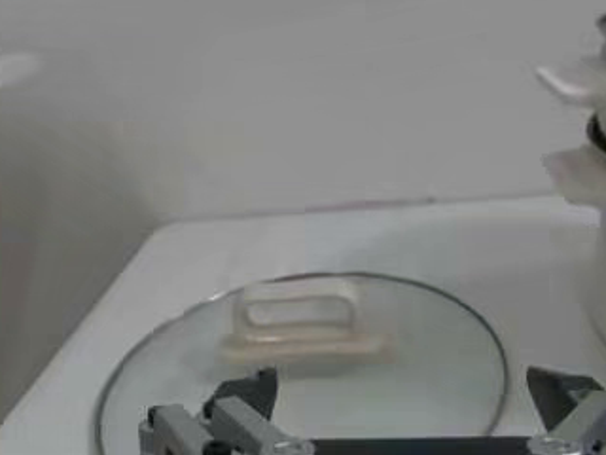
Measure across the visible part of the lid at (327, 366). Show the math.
Real span ~ 28.8 cm
Endpoints: (98, 409), (495, 335)
Span in the image = sqrt((495 - 98)**2 + (409 - 335)**2) = 404 px
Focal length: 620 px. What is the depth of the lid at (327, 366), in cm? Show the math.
Depth = focal length * real span / span in the image = 620 * 28.8 / 404 = 44.2 cm
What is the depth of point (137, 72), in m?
0.66
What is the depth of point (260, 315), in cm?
43.7
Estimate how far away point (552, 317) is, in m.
0.49
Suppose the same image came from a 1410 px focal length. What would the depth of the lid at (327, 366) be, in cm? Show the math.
Depth = focal length * real span / span in the image = 1410 * 28.8 / 404 = 100.5 cm
